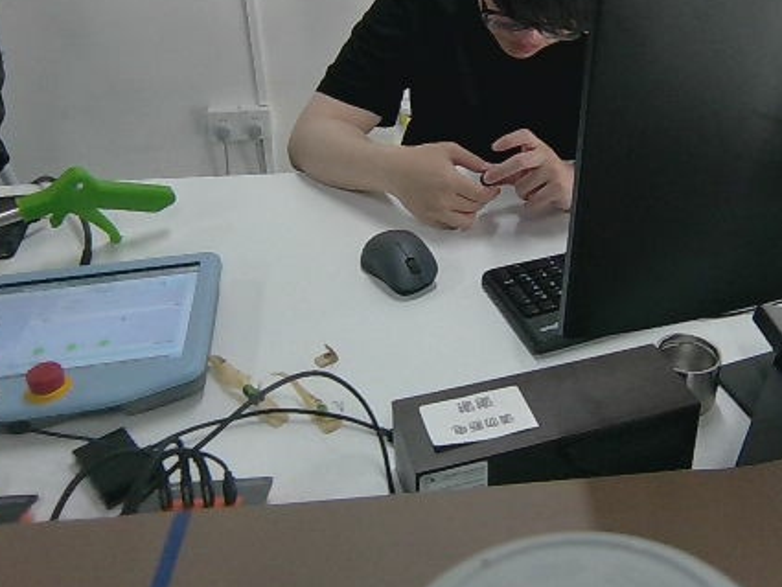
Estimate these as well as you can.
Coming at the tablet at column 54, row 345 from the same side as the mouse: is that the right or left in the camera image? right
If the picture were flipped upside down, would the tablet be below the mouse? no
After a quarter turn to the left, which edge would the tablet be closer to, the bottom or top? bottom
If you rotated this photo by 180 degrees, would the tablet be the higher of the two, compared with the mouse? yes
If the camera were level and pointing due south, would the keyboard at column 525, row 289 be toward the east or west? west
